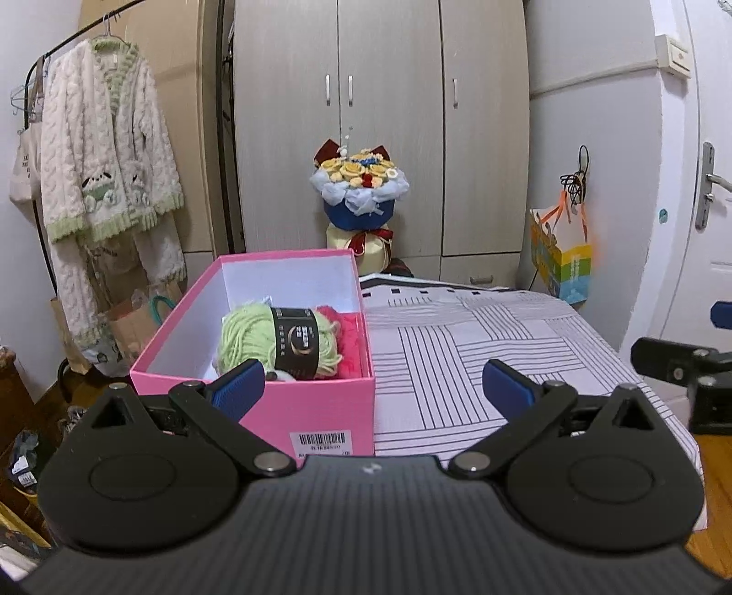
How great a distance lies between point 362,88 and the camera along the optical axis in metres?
0.991

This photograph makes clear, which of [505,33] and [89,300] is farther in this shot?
[505,33]

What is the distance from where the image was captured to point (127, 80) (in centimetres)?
76.0

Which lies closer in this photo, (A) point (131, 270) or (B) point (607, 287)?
(B) point (607, 287)

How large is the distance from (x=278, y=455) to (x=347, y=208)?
2.804 ft

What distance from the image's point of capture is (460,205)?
3.894 ft

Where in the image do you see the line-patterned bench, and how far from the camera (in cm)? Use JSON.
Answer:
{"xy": [481, 347], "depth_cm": 45.2}

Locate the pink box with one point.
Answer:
(261, 407)

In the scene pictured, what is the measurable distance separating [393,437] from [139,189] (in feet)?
3.583

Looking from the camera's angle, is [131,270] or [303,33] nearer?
[303,33]

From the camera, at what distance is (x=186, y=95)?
99.8 cm

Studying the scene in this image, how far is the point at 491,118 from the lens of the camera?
1066mm

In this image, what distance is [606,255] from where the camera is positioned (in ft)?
2.491

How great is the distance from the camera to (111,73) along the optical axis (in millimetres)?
684

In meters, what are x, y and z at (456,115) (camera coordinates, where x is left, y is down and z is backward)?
(-0.300, -0.577, -1.054)

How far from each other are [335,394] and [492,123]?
1158mm

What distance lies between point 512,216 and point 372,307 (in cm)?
89.5

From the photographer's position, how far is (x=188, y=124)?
1047 mm

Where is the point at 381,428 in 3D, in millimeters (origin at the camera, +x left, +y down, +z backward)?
(-13, 151, -332)
